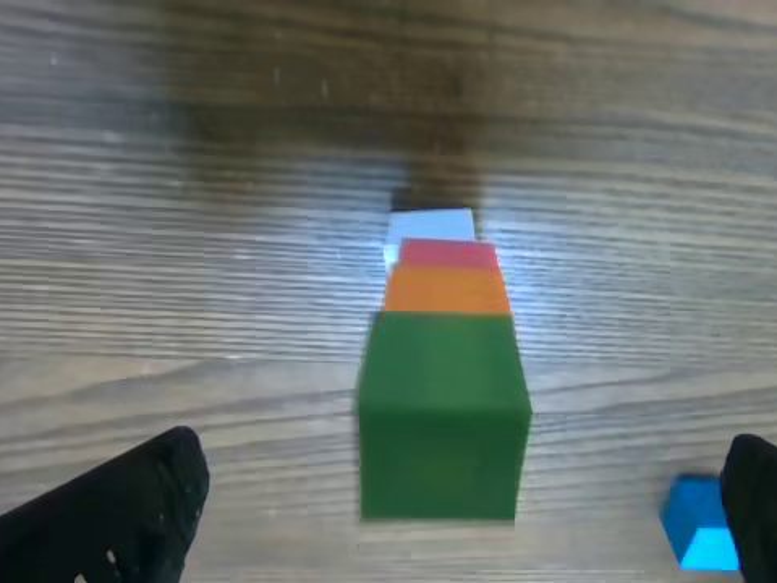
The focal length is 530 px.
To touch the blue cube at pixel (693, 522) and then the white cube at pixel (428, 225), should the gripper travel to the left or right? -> left
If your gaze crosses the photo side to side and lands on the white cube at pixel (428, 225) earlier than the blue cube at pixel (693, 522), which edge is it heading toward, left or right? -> right
